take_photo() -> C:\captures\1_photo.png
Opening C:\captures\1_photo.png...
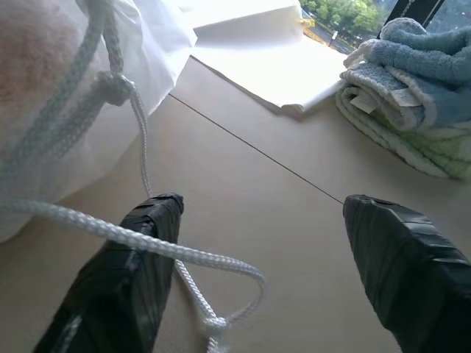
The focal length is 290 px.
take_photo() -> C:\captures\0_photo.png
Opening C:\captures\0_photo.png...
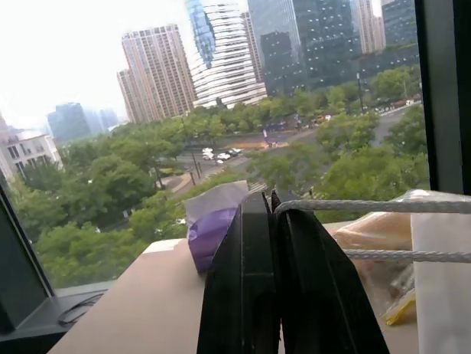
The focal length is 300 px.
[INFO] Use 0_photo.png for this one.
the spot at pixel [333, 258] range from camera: 6.6 centimeters
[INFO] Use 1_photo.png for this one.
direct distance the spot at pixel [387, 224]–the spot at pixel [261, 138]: 23.2 centimeters
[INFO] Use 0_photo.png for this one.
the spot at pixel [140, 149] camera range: 97.1 centimeters
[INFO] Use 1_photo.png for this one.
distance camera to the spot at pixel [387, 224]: 7.5 centimeters
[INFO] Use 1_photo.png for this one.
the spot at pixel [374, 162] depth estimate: 32.5 centimeters
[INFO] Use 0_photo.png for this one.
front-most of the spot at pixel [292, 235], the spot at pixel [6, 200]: The spot at pixel [292, 235]
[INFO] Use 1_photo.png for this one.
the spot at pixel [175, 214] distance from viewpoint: 9.4 centimeters
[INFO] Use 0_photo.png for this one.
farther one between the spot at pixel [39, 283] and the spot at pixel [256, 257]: The spot at pixel [39, 283]
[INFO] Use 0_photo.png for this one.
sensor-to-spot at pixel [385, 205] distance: 8.2 centimeters
